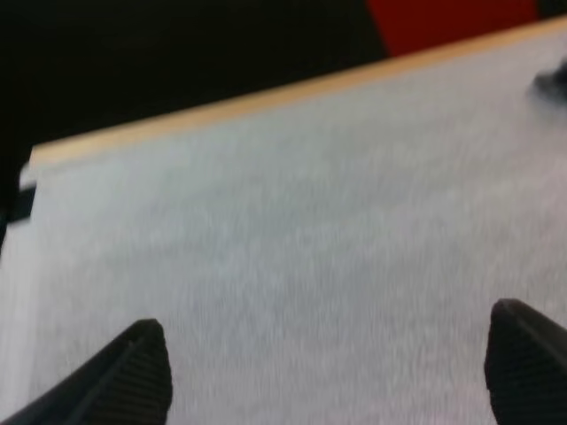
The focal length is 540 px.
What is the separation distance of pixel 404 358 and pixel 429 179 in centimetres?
22.9

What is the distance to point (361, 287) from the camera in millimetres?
464

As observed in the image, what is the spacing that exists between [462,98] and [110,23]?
0.491m

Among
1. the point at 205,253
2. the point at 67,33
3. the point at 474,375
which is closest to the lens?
the point at 474,375

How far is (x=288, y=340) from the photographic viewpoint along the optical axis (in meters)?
0.431

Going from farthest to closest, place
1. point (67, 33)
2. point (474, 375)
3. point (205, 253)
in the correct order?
point (67, 33), point (205, 253), point (474, 375)

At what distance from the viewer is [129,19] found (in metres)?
0.765

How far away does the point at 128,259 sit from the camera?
0.534 metres

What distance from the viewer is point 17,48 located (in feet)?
2.462

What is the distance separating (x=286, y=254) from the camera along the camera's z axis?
509mm

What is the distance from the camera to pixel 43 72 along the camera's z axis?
0.782 meters

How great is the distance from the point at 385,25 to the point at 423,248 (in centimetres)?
54.1

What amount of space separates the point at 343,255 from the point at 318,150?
0.189m

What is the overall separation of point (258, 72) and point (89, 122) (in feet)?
0.900

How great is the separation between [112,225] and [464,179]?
0.375m

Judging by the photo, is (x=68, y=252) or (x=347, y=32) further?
(x=347, y=32)

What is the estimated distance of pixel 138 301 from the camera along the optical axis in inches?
19.17

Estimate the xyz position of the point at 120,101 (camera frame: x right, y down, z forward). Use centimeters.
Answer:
(-26.9, -18.4, 82.8)

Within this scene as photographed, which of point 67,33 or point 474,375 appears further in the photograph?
point 67,33

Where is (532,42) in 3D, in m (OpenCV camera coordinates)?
(0.314, -0.238, 0.723)

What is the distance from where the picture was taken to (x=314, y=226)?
0.535 meters

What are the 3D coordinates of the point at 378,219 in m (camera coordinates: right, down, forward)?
(0.081, -0.003, 0.530)
